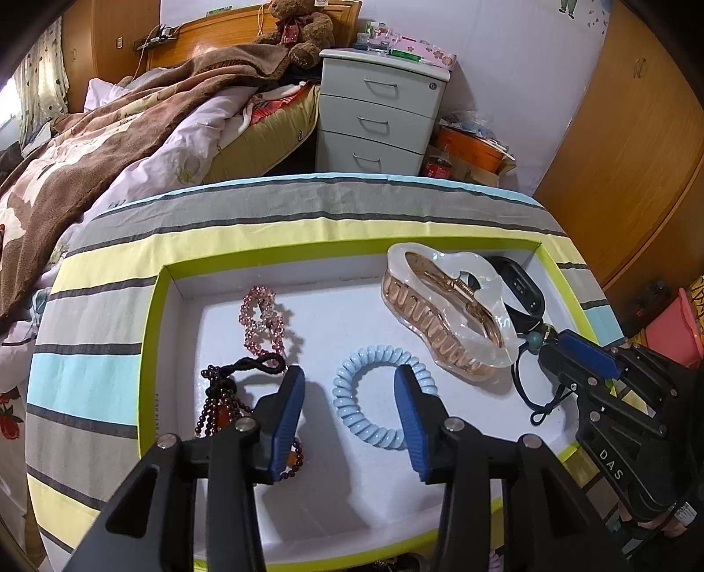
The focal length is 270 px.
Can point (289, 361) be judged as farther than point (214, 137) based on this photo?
No

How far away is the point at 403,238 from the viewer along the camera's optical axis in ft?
0.514

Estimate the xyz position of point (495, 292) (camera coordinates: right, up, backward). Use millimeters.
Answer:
(80, 6, -131)

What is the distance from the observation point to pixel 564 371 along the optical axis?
121 mm

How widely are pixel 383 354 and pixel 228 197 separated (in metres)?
0.184

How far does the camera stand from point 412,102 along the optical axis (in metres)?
0.645

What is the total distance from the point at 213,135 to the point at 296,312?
0.525 m

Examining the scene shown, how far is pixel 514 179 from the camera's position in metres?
1.092

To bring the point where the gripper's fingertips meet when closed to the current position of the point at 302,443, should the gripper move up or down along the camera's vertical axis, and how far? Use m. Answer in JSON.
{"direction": "down", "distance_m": 0.033}

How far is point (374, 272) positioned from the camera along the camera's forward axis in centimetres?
17.0

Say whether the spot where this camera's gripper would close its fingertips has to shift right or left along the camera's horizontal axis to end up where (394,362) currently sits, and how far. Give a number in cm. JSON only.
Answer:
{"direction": "right", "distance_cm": 2.5}

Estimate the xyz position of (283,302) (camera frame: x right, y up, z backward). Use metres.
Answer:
(-0.038, 0.000, -0.156)

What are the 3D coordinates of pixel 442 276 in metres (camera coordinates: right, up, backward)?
(0.053, 0.015, -0.145)

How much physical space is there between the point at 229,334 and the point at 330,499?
0.102 m

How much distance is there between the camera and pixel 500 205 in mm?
262

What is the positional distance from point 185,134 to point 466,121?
3.555 ft

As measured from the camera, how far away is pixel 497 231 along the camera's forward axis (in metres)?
0.232

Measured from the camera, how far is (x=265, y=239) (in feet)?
0.610

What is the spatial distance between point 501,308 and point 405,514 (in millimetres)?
118

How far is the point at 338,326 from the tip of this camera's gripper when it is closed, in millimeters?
32

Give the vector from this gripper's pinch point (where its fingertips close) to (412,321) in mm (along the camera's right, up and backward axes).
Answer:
(37, 24, -21)

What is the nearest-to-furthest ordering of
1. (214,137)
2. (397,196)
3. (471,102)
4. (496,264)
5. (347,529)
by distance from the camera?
1. (347,529)
2. (496,264)
3. (397,196)
4. (214,137)
5. (471,102)

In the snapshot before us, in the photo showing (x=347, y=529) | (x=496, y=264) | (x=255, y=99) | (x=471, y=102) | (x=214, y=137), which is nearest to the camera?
(x=347, y=529)

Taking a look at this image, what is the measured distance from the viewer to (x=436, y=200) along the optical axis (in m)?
0.240

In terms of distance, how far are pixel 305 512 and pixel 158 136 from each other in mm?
657

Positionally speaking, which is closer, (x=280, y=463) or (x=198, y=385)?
(x=280, y=463)

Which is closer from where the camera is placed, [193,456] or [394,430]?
[193,456]
